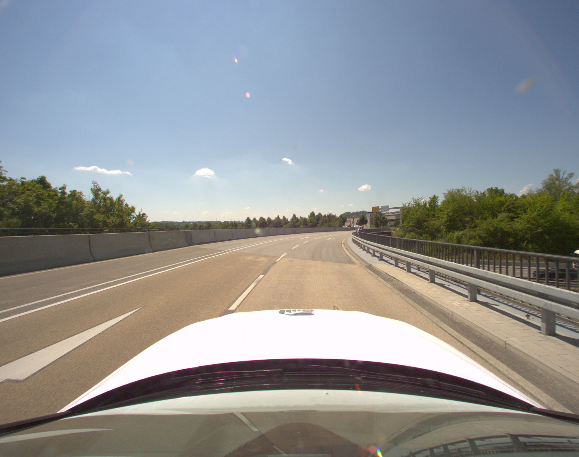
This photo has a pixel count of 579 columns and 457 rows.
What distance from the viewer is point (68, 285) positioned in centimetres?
562

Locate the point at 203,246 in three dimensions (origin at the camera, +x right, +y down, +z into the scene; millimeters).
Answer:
(-6855, 1473, 16493)

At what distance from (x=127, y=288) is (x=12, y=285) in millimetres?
3116

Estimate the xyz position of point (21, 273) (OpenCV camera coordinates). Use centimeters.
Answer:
(-898, 150, 714)

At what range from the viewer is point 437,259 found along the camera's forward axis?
5014 millimetres

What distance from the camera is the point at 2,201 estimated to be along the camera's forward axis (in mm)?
12654

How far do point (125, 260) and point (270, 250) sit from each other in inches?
296

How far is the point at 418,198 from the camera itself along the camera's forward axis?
59893mm

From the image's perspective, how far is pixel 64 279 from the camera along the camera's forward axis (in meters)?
6.30

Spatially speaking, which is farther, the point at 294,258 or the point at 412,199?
the point at 412,199

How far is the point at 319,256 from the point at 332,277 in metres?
4.87

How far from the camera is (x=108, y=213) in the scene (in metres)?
17.9

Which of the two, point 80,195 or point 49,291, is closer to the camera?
point 49,291

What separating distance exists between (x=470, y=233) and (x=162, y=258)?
182 ft

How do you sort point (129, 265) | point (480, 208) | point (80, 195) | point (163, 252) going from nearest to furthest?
point (129, 265) < point (163, 252) < point (80, 195) < point (480, 208)

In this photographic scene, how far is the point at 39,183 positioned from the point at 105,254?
426 inches

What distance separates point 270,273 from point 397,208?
73.2 meters

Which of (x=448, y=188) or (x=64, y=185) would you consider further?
(x=448, y=188)

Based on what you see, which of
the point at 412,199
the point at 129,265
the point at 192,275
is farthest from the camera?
the point at 412,199

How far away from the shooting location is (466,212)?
48.7m

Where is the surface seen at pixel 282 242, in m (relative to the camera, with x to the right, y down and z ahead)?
(-1.15, 1.52, 21.97)

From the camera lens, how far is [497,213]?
4701cm

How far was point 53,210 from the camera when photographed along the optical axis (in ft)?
44.8
